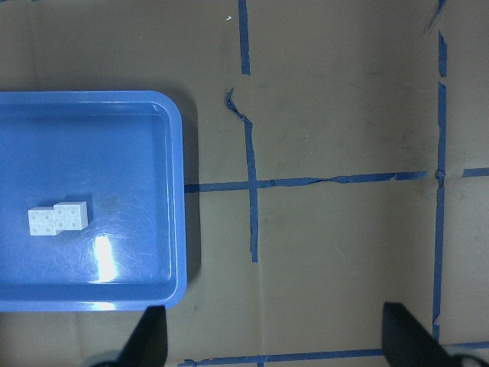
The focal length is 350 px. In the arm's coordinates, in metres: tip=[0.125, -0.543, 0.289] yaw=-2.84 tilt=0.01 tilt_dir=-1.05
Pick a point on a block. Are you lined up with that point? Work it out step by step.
Block: at (70, 213)
Going straight down, the gripper lands at: (256, 209)
Gap right in the image: about -0.227 m
Gap up in the image: about 0.001 m
Image right, in the arm's axes = (cos(yaw), sin(yaw)) = (cos(-2.84), sin(-2.84)) = (-0.955, -0.297)
Image up, in the arm's axes = (-sin(yaw), cos(yaw)) = (0.297, -0.955)
Move = gap right * image right + gap up * image up = -0.227 * (-0.955, -0.297) + 0.001 * (0.297, -0.955) = (0.217, 0.066) m
Target = tip + move = (0.125, -0.543) + (0.217, 0.066) = (0.342, -0.477) m
Length of the move = sqrt(0.217^2 + 0.066^2) = 0.227 m
Lined up (within 0.02 m)? 0.227 >= 0.02, so no
